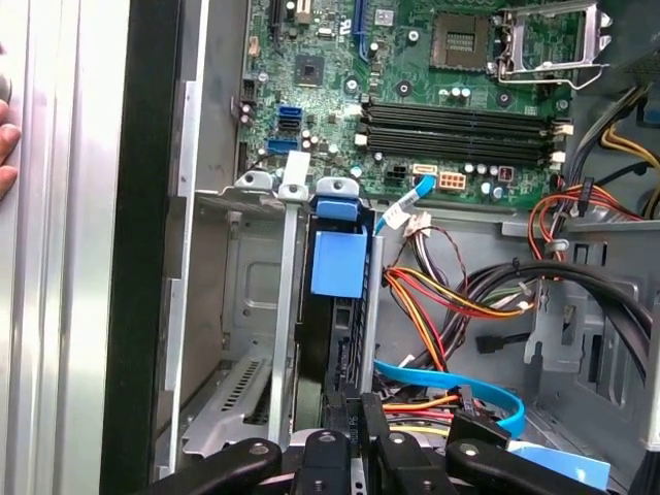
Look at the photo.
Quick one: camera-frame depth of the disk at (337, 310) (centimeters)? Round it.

17 cm

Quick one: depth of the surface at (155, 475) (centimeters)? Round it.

16 cm

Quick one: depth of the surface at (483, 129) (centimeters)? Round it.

30 cm

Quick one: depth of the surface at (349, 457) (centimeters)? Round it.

10 cm

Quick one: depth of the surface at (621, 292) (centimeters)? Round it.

22 cm

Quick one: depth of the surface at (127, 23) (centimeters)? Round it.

15 cm

